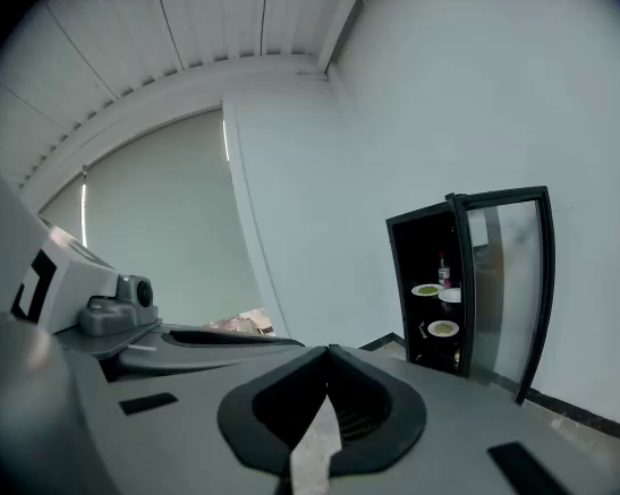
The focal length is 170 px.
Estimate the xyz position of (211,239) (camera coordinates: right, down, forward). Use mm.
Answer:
(-741, -67, 1218)

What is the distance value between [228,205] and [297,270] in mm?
712

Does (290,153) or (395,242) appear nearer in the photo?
(395,242)

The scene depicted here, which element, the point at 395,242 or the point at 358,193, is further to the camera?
the point at 358,193

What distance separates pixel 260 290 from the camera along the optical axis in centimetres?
117.0

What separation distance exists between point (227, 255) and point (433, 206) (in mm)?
1289

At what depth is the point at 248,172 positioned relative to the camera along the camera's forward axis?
3.927 feet

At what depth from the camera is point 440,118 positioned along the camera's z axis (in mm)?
621

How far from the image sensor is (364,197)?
53.04 inches

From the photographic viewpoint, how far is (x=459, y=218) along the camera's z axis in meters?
0.375

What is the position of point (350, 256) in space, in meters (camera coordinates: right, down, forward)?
(0.317, 0.069, 1.303)

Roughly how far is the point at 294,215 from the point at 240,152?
0.638m

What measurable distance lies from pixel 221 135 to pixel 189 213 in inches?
26.95

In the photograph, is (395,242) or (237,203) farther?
(237,203)

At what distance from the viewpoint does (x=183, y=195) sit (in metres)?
1.188

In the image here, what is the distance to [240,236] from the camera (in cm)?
124.6

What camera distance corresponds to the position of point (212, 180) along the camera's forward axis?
1.221 metres

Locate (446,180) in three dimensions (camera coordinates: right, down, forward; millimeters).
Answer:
(694, -365, 708)

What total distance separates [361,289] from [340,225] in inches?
21.05

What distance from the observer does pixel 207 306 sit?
120.9 cm

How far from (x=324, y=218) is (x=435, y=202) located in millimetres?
756
